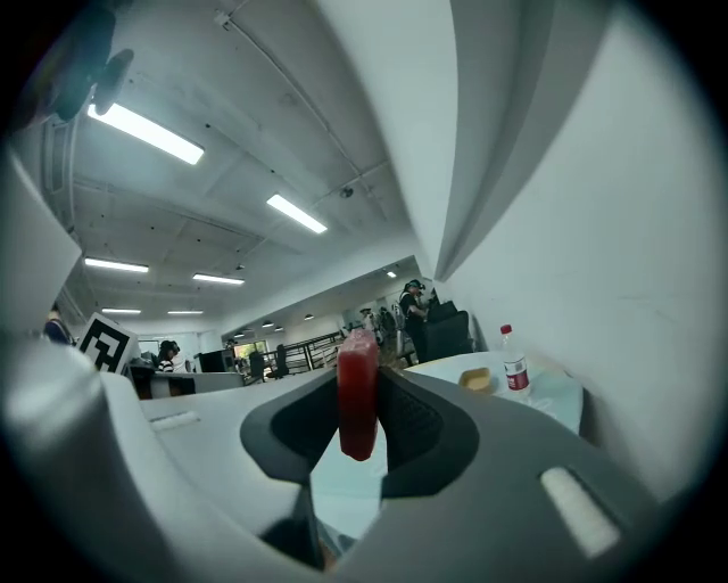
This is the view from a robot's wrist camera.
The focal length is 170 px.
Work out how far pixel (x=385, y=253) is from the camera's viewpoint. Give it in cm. 299 centimetres or so.
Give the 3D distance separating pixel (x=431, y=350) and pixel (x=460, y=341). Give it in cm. It comes to 28 centimetres.
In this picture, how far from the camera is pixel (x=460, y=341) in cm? 136 centimetres or so.
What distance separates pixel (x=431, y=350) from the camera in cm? That's 150 centimetres.
